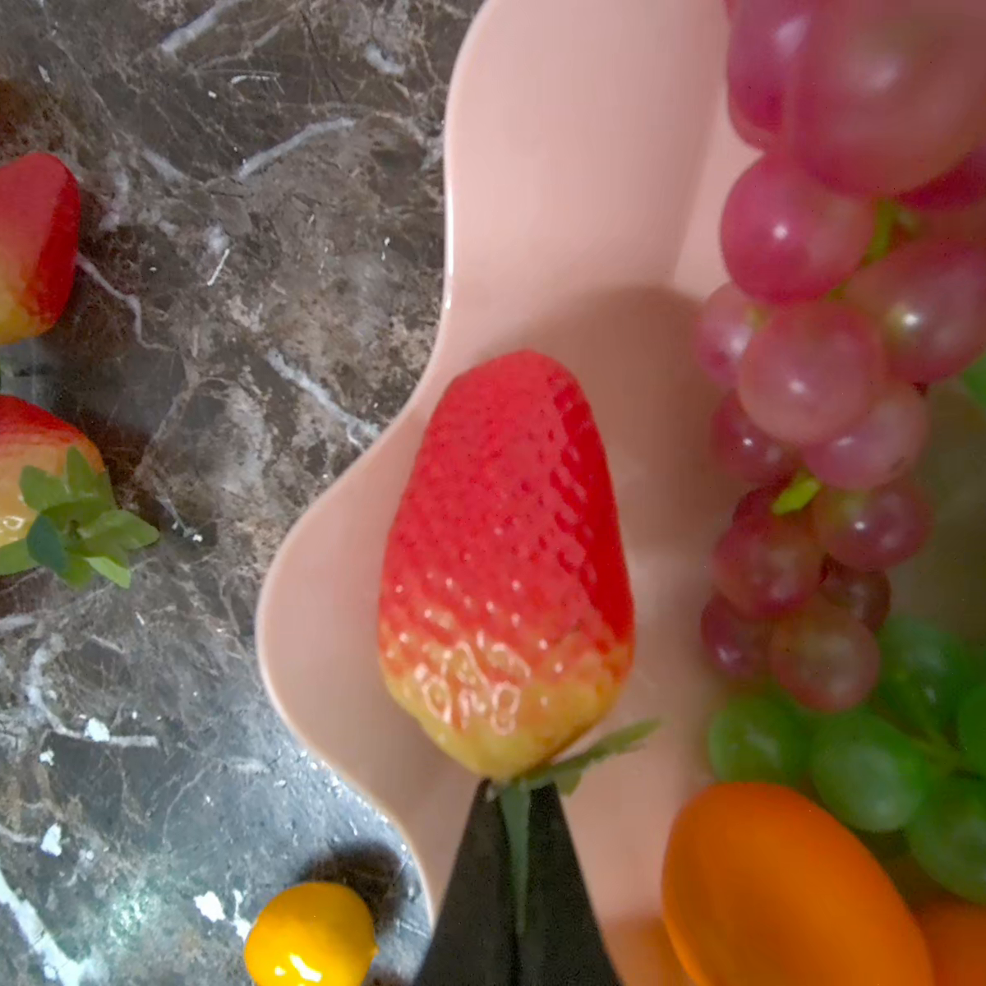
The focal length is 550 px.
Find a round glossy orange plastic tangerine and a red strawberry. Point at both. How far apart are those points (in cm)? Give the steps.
Round glossy orange plastic tangerine: at (782, 901), depth ≈ 8.5 cm
Red strawberry: at (503, 583), depth ≈ 7.3 cm
Difference across the image ≈ 6.4 cm
Depth difference = 8.5 - 7.3 = 1.2 cm
Distance = √(difference across the image² + depth difference²) = √(6.4² + 1.2²) = 6.5 cm
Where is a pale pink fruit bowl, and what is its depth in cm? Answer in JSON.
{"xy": [596, 155], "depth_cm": 9.6}
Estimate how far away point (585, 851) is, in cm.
11.0
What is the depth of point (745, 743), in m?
0.11
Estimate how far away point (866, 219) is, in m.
0.07
